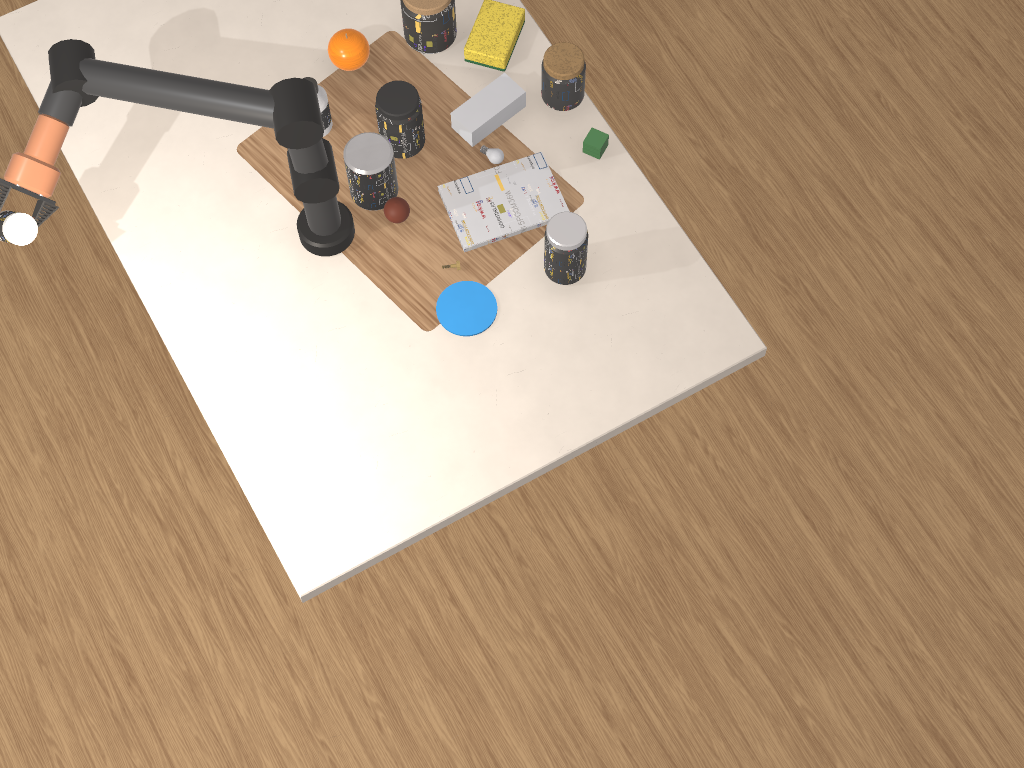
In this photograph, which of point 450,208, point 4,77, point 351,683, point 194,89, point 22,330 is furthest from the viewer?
point 4,77

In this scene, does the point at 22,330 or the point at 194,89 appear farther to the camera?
the point at 22,330

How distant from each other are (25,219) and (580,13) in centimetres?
182.3

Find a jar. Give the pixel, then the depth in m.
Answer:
[565,248], 2.303 m

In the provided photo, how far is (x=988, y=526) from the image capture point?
316.9 centimetres

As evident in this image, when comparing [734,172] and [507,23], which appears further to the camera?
[734,172]

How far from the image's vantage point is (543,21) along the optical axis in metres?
3.692

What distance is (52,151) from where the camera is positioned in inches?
88.48

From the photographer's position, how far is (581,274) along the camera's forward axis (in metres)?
2.389

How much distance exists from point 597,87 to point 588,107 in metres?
1.105

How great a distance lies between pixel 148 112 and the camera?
2540 mm

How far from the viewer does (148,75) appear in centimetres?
220.5

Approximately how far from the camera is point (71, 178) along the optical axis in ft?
11.570

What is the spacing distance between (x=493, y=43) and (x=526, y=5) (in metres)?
1.210

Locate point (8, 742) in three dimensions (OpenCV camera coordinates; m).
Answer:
(-0.941, 0.670, 3.008)

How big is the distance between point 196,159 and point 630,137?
131.1 centimetres

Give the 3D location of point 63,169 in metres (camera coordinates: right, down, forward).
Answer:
(-0.985, -0.471, 3.537)

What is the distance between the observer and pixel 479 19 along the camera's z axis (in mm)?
2570
